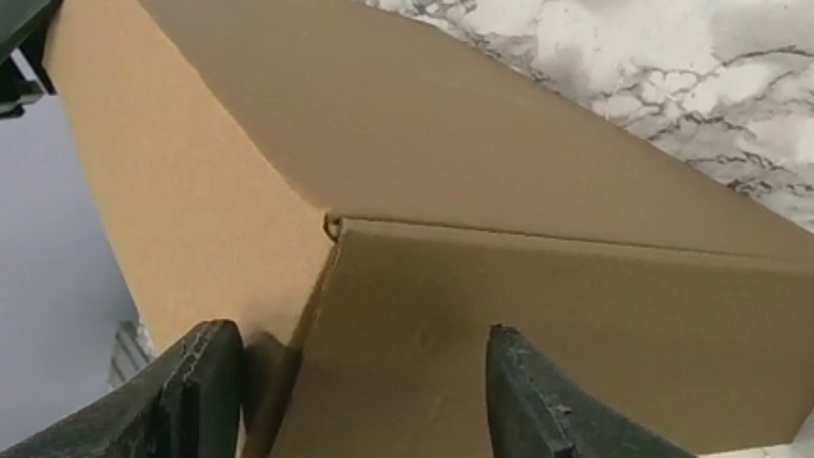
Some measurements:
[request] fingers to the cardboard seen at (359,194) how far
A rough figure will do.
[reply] 1 inch
